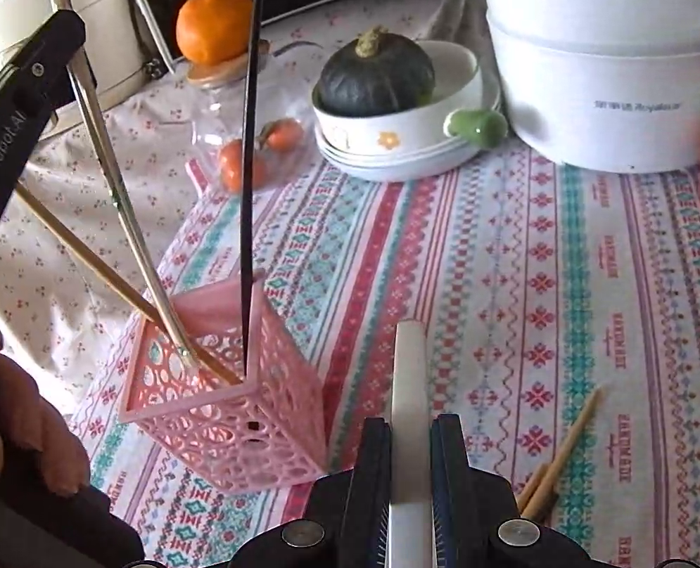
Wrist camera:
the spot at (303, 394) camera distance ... 0.287 metres
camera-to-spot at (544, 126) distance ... 0.384 metres
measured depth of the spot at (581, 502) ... 0.228 metres
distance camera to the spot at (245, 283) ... 0.261 metres
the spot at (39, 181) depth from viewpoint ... 0.620 metres
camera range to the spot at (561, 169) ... 0.406 metres
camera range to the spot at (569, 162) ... 0.390 metres
